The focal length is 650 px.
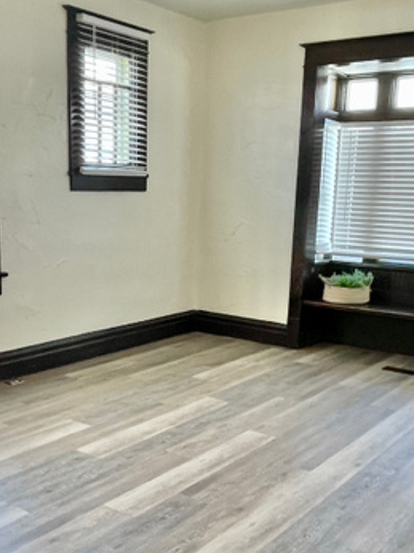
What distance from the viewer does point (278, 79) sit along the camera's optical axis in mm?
5667

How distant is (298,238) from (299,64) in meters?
1.40

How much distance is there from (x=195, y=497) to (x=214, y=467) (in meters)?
0.34

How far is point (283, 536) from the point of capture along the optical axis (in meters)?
2.50

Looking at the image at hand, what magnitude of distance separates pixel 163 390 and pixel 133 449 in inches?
40.9

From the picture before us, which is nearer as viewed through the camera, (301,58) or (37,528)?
(37,528)

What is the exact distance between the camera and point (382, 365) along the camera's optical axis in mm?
5209

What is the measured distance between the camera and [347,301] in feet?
18.2

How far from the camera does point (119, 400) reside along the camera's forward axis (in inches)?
160

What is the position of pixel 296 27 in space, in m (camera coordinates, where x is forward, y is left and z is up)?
(5.54, -0.71, 1.98)

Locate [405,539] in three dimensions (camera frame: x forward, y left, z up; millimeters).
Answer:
(2524, -778, -1039)

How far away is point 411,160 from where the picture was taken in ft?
18.1

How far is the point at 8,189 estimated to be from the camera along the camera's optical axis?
4.34 metres

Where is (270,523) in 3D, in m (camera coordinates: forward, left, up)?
(2.59, -0.26, -1.01)

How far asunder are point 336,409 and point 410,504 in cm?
123

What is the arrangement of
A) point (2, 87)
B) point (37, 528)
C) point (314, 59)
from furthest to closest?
point (314, 59), point (2, 87), point (37, 528)

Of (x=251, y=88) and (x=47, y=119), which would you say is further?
(x=251, y=88)

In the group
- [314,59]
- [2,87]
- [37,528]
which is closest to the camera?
[37,528]

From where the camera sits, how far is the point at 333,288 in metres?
5.58

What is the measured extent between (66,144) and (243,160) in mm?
1772

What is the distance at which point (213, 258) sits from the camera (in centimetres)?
614

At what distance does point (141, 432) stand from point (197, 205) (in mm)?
3005

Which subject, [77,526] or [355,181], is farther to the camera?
[355,181]
